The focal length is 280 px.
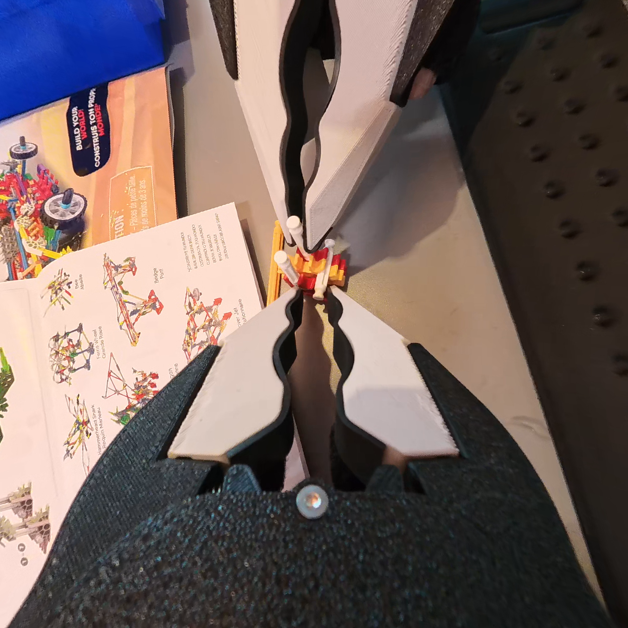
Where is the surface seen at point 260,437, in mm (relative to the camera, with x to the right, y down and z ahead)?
(-13, 29, 66)

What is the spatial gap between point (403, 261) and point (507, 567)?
14.4 centimetres

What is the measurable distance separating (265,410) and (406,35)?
0.372 feet

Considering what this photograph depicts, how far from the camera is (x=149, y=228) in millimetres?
180

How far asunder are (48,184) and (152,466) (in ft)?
0.829

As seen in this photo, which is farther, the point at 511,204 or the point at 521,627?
the point at 511,204

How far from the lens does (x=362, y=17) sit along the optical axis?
86mm

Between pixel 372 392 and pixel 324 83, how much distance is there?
0.478 feet

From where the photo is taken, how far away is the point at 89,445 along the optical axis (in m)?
0.157

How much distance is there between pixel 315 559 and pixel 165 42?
338 mm

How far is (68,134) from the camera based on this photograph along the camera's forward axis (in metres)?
0.210

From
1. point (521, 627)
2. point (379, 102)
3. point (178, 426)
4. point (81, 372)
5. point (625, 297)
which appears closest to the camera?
point (521, 627)

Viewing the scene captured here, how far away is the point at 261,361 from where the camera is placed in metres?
0.089

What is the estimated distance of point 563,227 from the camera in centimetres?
13.7

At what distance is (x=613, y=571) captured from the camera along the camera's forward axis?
0.115 m

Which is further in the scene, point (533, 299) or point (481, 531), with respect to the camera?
point (533, 299)

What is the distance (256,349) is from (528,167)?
0.165 metres

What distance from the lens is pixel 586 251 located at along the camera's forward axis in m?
0.133

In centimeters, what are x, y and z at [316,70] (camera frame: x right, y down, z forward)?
(0.1, -10.8, 12.8)

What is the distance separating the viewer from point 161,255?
17.2 cm

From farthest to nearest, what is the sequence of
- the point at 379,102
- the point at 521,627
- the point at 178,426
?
the point at 379,102
the point at 178,426
the point at 521,627

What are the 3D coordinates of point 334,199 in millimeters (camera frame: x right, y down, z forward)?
(8, -47, 117)
